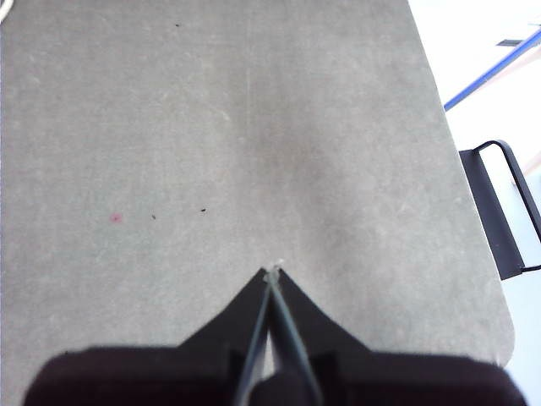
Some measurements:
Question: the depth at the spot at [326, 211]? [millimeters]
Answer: approximately 475 mm

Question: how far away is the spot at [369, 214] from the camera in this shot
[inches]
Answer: approximately 19.4 in

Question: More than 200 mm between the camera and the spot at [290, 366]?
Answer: no

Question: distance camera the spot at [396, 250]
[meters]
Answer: approximately 0.489 m

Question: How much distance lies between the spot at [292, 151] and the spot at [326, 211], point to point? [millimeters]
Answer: approximately 88 mm

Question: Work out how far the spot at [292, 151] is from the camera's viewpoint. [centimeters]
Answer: approximately 48.5 cm

